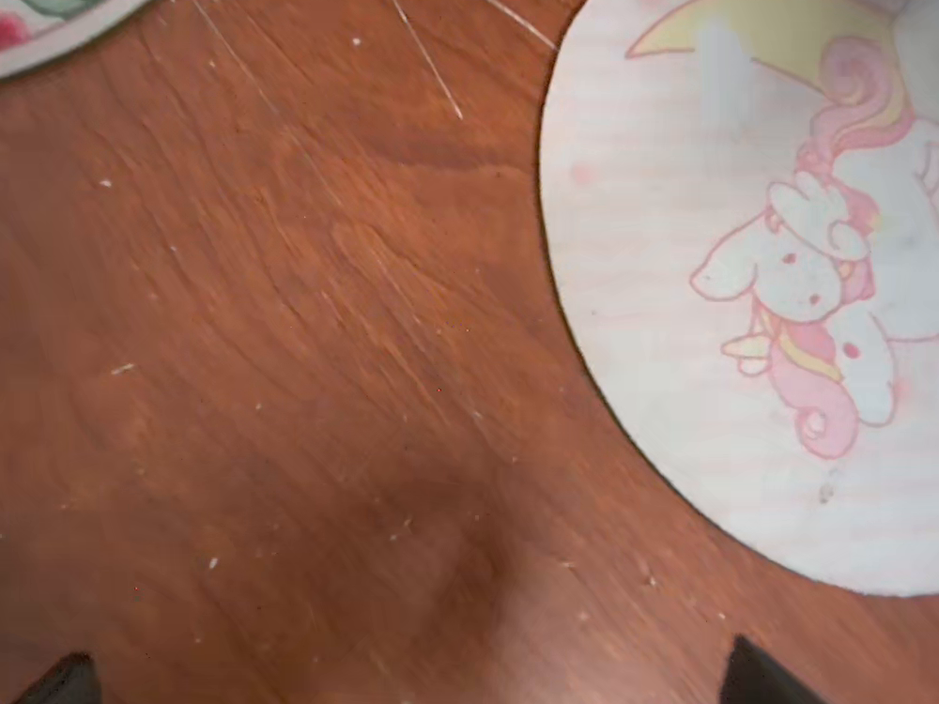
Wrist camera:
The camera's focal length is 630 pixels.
To line the tool tip up with the pink unicorn coaster at (853, 260), do you move up or down in the image? -> up
Tell me the sideways offset of the pink unicorn coaster at (853, 260) relative to the end effector. Answer in meters. -> right 0.116
Compute the distance along the gripper's forward axis from the finger tips to the pink unicorn coaster at (853, 260). Answer in meters. Just the number. -> 0.093
